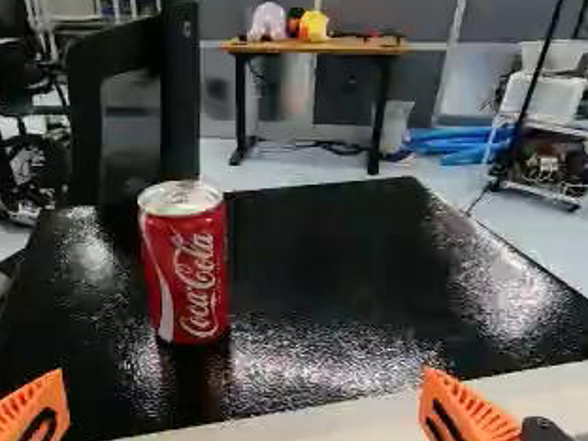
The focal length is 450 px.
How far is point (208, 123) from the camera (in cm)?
339.0
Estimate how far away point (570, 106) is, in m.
2.16
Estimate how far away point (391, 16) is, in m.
2.78
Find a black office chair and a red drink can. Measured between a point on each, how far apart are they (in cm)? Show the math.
Black office chair: pixel (136, 93), depth ≈ 67.1 cm
Red drink can: pixel (185, 264), depth ≈ 28.6 cm
Offset across the image ≈ 29.6 cm
Depth offset = 67.1 - 28.6 = 38.5 cm
Straight-line distance = sqrt(offset across the image^2 + depth offset^2) = sqrt(29.6^2 + 38.5^2) = 48.6 cm
